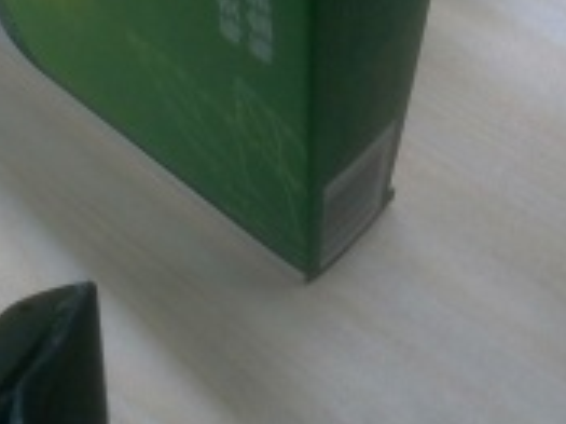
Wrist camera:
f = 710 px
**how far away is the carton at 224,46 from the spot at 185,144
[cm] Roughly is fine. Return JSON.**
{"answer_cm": 4}

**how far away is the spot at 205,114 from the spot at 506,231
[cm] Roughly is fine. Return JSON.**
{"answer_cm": 7}

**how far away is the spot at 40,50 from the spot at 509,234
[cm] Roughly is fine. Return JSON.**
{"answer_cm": 11}

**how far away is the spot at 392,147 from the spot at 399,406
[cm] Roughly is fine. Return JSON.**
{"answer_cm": 5}

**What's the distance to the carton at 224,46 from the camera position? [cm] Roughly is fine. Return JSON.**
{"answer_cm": 10}

